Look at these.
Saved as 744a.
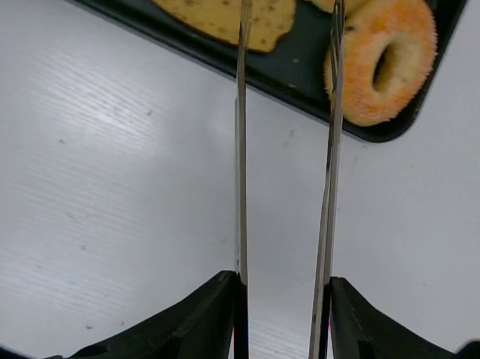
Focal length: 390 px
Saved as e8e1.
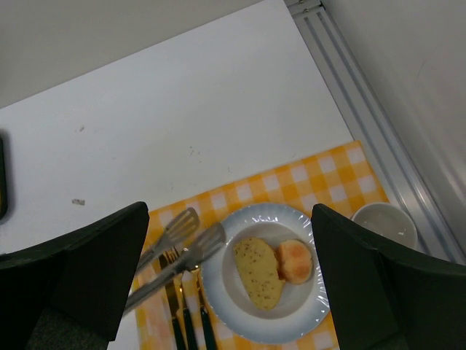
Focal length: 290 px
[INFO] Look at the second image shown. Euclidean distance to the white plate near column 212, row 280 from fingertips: 34cm
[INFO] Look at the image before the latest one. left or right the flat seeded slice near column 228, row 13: left
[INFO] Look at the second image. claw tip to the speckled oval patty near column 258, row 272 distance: 31cm
